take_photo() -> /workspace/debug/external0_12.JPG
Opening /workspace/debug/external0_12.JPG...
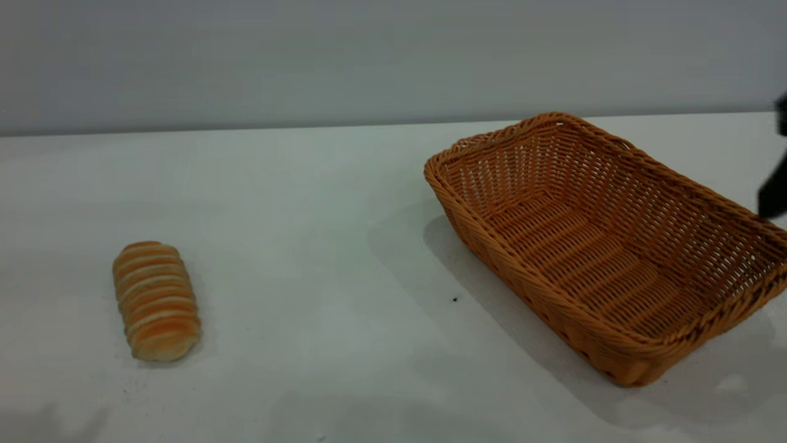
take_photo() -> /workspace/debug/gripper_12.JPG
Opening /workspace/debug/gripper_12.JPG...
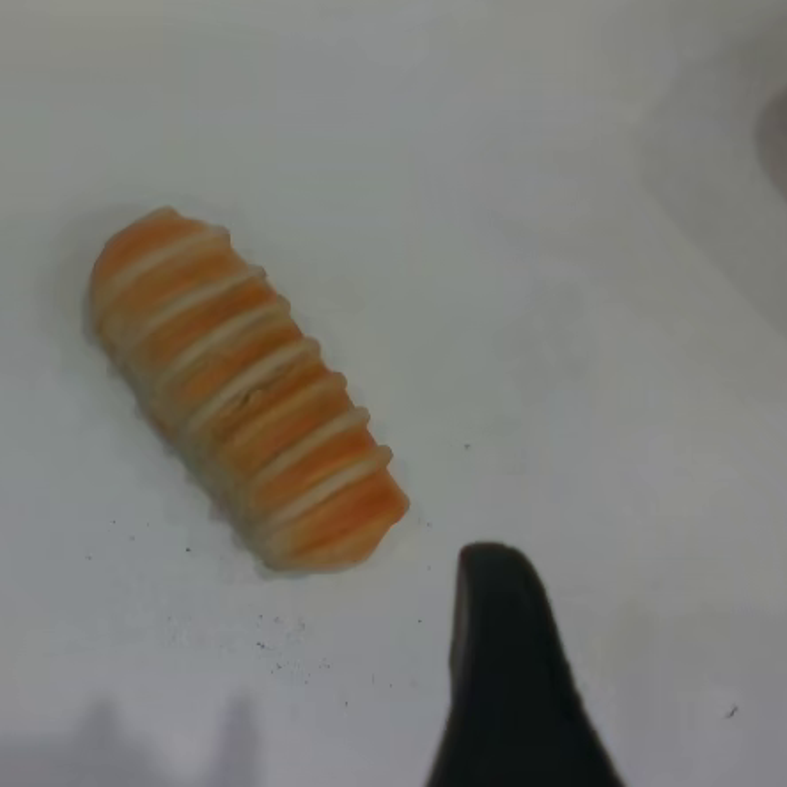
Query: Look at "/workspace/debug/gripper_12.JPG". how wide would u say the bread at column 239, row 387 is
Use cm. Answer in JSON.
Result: {"estimate_cm": 5.3}
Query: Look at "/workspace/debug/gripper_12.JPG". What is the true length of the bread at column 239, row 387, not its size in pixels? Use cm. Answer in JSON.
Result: {"estimate_cm": 11.8}
